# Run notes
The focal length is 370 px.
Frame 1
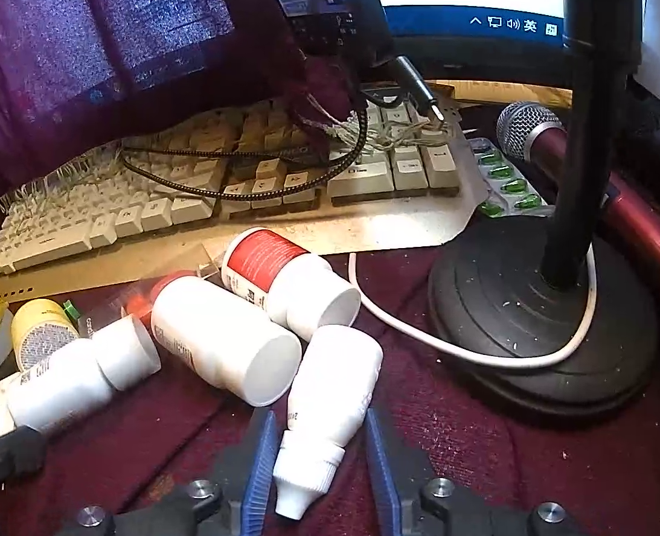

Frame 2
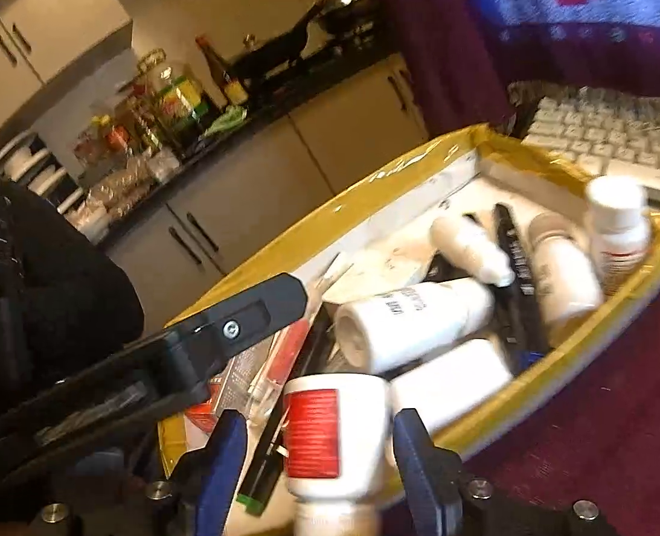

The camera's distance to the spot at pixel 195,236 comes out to 88.9 centimetres.
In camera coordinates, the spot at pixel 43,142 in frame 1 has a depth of 24.9 centimetres.
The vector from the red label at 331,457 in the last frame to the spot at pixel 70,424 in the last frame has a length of 8.0 centimetres.
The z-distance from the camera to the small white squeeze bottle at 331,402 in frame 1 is 11.0 centimetres.
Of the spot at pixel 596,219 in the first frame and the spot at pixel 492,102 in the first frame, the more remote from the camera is the spot at pixel 492,102 in the first frame.
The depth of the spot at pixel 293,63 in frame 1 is 17.5 centimetres.
